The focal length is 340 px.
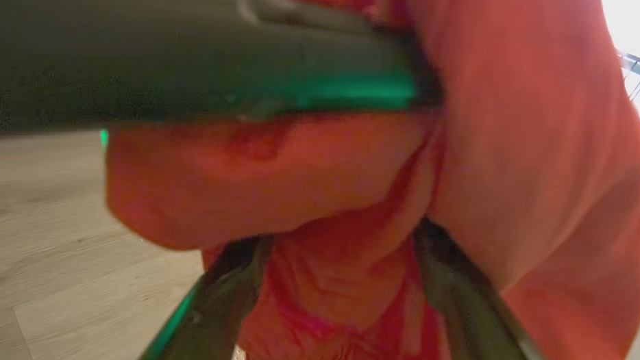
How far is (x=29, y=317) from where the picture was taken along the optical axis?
564mm

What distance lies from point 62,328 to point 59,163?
1.578ft

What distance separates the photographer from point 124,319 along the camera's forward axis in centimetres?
60.3

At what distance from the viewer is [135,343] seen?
0.575 meters

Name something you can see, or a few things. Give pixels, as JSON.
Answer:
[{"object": "cloth", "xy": [519, 137]}]

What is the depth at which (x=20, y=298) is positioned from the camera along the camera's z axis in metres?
0.583

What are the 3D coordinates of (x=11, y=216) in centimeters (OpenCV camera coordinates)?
(-61.7, 7.3, 70.5)

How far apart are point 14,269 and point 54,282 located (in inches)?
2.94

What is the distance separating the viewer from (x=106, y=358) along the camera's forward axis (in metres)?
0.546

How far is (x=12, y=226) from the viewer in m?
0.690

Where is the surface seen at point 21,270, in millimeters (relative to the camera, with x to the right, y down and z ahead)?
(-524, 158, 623)

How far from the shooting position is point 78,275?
0.649 m

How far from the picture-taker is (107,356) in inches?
21.65
